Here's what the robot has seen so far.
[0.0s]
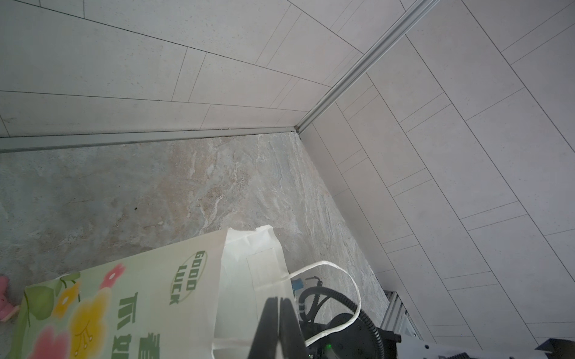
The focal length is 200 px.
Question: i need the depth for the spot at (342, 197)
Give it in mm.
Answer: 869

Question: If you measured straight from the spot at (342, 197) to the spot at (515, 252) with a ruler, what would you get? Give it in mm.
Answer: 506

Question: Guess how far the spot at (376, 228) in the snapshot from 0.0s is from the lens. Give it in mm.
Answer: 806

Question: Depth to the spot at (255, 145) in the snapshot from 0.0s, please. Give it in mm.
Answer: 653

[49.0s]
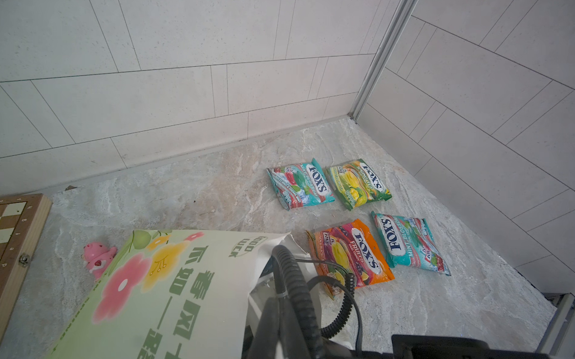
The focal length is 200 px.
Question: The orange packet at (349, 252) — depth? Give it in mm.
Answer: 419

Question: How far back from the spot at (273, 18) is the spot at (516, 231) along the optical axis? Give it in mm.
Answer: 91

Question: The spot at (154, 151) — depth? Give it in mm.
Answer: 509

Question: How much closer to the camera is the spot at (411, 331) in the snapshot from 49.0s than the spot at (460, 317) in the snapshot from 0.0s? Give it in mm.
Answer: 314

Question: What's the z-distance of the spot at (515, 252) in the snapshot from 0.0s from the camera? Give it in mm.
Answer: 596

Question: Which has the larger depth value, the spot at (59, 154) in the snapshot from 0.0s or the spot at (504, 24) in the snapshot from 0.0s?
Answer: spot at (504, 24) in the snapshot from 0.0s

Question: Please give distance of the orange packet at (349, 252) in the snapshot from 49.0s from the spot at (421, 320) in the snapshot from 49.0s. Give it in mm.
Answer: 179

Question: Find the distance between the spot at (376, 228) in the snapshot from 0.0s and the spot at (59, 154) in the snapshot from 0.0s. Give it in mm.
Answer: 901

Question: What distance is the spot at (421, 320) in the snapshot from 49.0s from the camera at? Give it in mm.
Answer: 398

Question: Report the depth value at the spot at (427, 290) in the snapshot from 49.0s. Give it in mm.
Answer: 440

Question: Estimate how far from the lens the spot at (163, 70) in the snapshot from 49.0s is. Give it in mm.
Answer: 412

